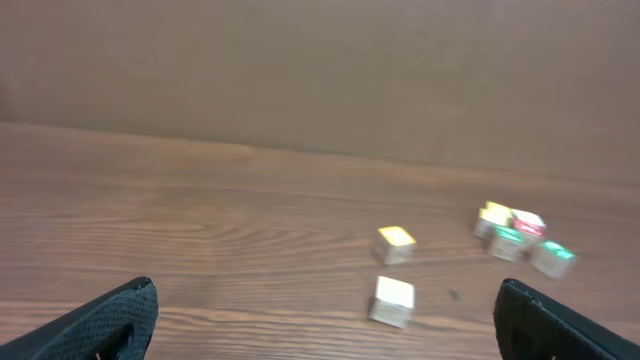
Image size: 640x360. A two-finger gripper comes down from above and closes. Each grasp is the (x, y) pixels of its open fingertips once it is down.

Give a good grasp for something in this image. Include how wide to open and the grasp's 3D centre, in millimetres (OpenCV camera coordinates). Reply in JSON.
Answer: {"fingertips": [[361, 300], [416, 315]], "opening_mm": 53, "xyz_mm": [65, 122, 311]}

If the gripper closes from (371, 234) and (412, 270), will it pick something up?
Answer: Yes

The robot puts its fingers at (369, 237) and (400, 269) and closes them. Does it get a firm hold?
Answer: Yes

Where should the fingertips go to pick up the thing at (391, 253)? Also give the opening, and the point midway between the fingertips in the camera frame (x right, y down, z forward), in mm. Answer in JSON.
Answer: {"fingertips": [[365, 256], [417, 248]], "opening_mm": 73, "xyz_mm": [84, 85, 386]}

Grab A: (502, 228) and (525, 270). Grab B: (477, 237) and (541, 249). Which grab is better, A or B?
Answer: B

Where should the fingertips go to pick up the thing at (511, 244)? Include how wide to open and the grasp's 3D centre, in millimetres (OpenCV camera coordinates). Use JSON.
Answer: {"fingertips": [[466, 228], [521, 253]], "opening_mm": 72, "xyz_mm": [232, 80, 437]}

